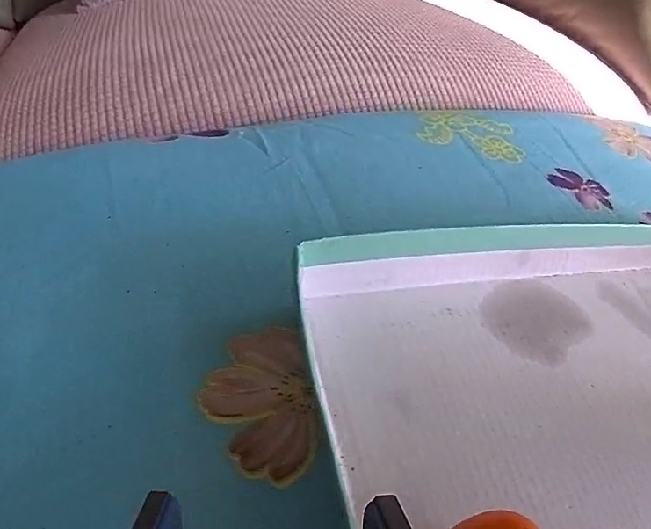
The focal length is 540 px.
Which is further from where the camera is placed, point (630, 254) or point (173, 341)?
point (630, 254)

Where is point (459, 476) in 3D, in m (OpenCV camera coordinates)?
(0.051, 0.075, 0.182)

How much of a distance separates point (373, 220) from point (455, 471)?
14.5cm

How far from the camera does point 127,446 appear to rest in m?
0.182

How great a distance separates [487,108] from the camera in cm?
44.9

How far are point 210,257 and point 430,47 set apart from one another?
1.146 ft

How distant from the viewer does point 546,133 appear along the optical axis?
39.6 cm

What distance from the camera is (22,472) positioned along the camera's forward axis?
16.8 cm

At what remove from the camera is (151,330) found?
0.224 m

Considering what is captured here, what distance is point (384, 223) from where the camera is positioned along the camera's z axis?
0.944ft

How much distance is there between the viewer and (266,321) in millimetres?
235

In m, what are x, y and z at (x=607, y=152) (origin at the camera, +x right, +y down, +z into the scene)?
(0.229, -0.099, 0.392)

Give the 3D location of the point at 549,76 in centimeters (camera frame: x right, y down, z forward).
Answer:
(23.4, -20.3, 50.8)

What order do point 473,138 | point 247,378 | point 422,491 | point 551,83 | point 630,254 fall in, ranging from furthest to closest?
point 551,83, point 473,138, point 630,254, point 247,378, point 422,491

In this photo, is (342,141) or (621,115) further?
(621,115)

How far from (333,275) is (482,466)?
0.329 feet

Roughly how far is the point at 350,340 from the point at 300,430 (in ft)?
0.151

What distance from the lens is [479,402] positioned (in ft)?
0.677

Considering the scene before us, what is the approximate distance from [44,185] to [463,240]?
0.240 meters

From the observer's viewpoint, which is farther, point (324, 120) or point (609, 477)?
point (324, 120)

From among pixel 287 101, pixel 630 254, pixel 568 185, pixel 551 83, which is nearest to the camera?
pixel 630 254

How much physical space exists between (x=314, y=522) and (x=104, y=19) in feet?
1.919

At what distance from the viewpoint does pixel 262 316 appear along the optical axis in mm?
236
